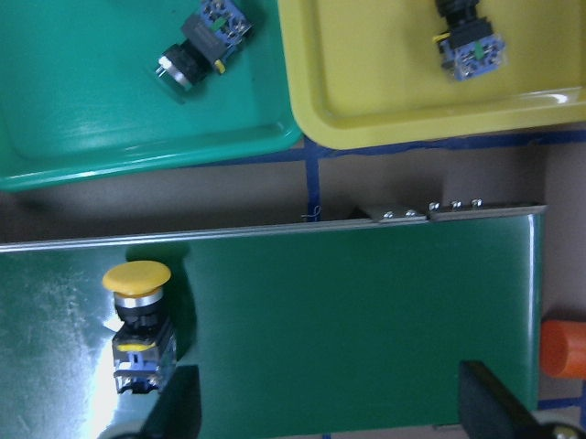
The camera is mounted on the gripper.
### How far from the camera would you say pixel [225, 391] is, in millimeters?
294 mm from the camera.

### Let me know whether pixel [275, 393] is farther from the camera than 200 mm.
Yes

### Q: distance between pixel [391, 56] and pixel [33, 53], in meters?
Roughly 0.264 m.

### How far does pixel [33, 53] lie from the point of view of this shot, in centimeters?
Approximately 31.1 cm.

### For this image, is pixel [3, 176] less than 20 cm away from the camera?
No

